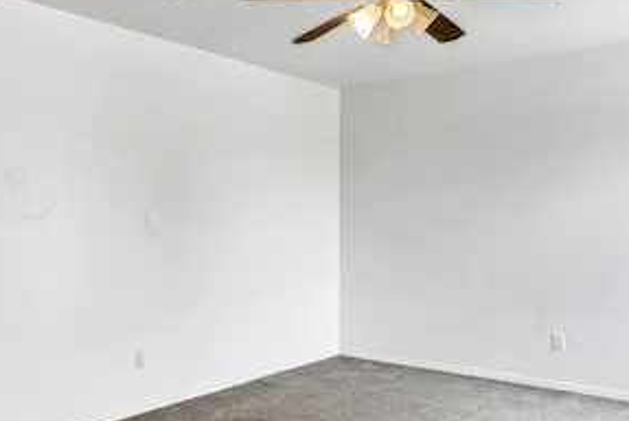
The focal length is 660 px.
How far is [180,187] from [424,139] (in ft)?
7.53

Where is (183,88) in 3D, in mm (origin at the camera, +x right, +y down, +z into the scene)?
(-964, -875, 4688)

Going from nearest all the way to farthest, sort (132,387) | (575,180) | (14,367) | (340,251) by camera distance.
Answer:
1. (14,367)
2. (132,387)
3. (575,180)
4. (340,251)

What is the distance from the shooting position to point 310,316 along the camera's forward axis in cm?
598

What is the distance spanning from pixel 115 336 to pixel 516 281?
3.18m

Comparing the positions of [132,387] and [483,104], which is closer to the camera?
[132,387]

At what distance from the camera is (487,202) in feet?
18.5

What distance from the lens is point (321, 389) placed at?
200 inches

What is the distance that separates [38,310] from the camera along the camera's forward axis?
11.9ft

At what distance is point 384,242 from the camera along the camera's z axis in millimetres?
6093

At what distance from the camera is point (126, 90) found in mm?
4232

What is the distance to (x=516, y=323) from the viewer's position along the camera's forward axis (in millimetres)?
5495

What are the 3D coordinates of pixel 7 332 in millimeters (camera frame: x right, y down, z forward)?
(-1720, 682, 3455)

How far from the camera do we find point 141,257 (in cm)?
434

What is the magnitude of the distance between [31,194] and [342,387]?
2.82 m

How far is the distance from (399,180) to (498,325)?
4.81 feet

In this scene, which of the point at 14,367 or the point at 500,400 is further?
the point at 500,400

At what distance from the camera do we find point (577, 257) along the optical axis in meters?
5.27

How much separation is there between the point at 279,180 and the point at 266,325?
4.02 feet

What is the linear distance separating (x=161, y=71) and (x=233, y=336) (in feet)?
6.89

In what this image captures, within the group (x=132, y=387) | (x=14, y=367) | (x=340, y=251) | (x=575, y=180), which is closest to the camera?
(x=14, y=367)

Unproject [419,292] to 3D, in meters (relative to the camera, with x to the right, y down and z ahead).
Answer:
(0.87, 0.72, 5.90)

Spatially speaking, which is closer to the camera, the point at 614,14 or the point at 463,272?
the point at 614,14
